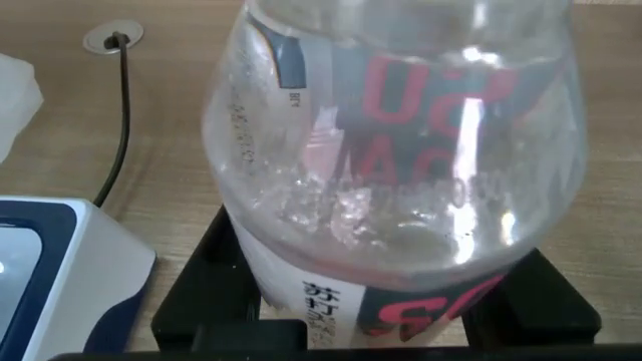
Distance of the point at (145, 60) from camera < 60 cm?

Yes.

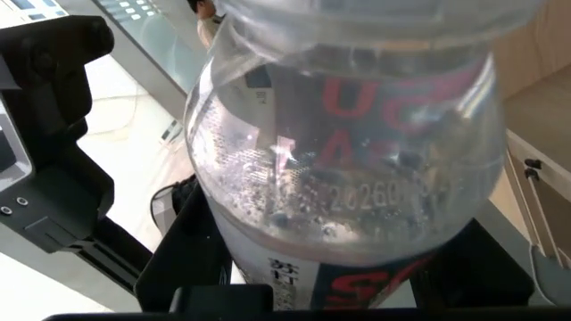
Distance of the point at (105, 45) from camera < 40 cm?

Yes.

